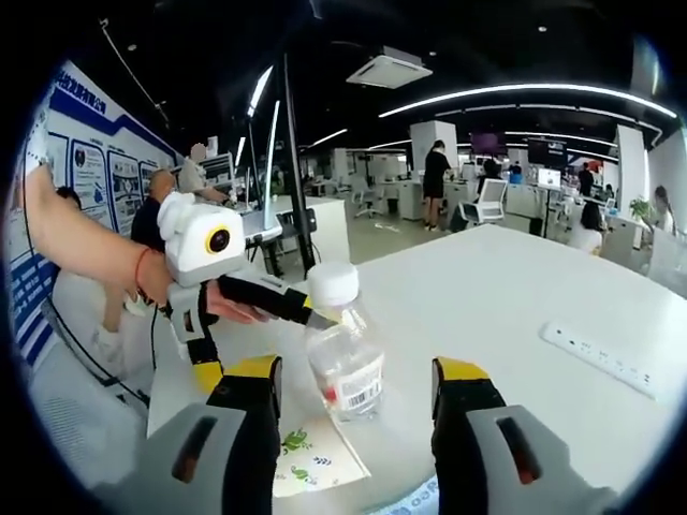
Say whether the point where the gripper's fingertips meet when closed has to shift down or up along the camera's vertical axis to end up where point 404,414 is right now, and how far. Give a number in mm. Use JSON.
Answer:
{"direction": "down", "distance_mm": 110}

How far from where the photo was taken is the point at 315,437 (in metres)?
0.13

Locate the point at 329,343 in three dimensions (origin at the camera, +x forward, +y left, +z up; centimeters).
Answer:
(14.0, 1.7, -5.4)

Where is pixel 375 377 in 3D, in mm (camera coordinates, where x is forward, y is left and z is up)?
(156, -16, -89)

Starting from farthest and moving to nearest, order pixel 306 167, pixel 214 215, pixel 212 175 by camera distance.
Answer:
pixel 306 167
pixel 212 175
pixel 214 215

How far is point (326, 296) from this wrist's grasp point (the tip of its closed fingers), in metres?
0.04

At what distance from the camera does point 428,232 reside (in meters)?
3.43

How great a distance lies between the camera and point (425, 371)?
0.25 meters

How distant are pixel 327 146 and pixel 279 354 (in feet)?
18.29

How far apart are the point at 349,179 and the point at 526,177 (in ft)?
13.32

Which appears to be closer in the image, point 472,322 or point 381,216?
point 472,322

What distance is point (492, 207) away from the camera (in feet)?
7.62

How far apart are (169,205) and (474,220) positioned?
2.82 meters

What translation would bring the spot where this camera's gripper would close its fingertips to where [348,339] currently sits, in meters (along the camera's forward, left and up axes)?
(0.013, 0.015, 0.004)

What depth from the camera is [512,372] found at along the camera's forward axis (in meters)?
0.21

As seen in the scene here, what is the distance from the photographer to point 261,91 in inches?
98.29

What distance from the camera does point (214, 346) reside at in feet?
0.45

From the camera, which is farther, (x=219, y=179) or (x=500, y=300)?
(x=219, y=179)

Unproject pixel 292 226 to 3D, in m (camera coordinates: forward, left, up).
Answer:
(0.560, 0.159, 0.087)

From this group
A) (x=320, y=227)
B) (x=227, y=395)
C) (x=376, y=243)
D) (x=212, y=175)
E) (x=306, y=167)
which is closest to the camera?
(x=227, y=395)

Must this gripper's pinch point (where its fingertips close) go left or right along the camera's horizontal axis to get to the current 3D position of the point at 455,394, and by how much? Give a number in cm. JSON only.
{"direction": "right", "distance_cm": 2.7}

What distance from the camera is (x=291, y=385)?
24.8cm

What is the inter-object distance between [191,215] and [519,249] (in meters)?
0.78

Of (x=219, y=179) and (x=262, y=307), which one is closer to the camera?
(x=262, y=307)

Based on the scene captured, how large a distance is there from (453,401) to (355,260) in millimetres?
2586

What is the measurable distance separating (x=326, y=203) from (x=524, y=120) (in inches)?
220.89

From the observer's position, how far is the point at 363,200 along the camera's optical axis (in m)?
4.90
